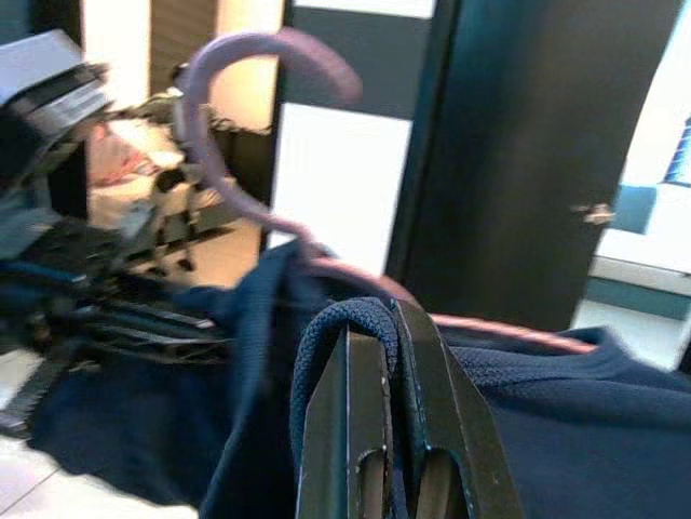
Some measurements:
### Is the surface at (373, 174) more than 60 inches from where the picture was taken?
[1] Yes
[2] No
2

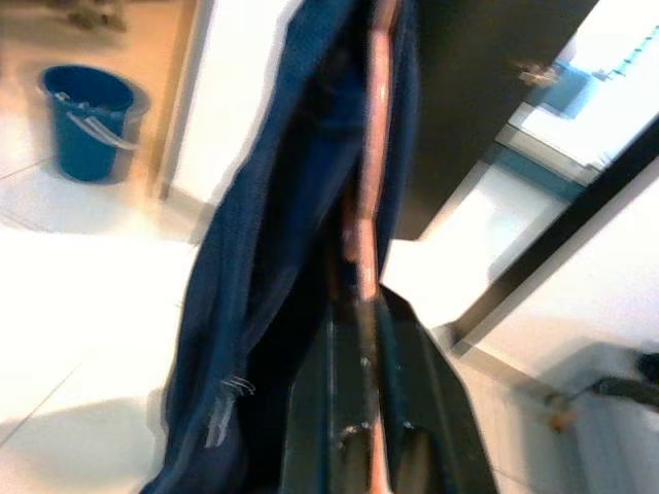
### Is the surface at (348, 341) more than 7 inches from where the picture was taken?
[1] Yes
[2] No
2

